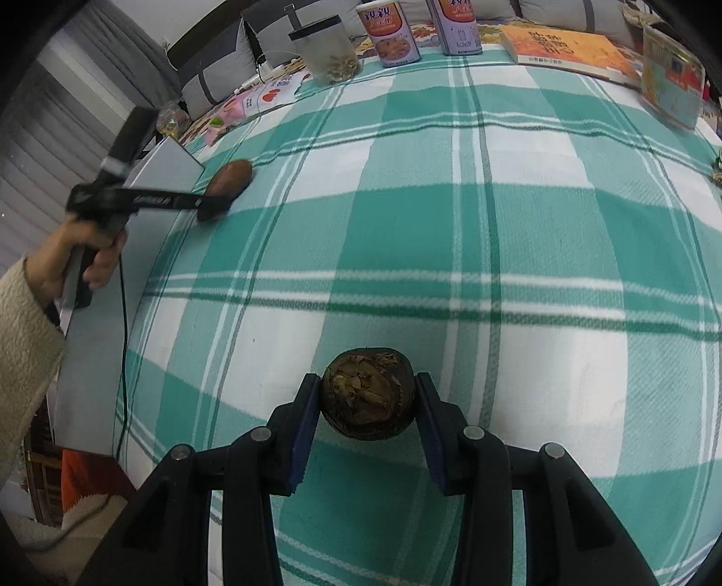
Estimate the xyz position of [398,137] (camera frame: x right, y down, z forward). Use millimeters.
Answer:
(30, -155, 214)

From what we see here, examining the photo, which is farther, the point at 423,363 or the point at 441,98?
the point at 441,98

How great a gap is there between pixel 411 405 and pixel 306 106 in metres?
0.41

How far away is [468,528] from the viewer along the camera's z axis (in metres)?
0.04

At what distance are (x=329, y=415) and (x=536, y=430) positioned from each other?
96 millimetres

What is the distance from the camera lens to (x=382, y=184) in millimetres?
196

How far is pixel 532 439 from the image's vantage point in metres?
0.10

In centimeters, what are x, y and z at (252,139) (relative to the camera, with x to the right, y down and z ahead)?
(-17.4, -26.2, 34.4)

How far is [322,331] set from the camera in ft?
0.55

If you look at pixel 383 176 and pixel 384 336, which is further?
pixel 383 176

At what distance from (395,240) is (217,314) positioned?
0.516ft

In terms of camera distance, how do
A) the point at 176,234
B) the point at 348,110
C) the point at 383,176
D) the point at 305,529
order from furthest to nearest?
1. the point at 176,234
2. the point at 348,110
3. the point at 383,176
4. the point at 305,529

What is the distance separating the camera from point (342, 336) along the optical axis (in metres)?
0.16

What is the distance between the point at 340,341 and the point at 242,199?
0.21m

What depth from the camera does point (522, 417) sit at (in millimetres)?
109

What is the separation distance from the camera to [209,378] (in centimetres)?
19.0

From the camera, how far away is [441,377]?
5.19 inches
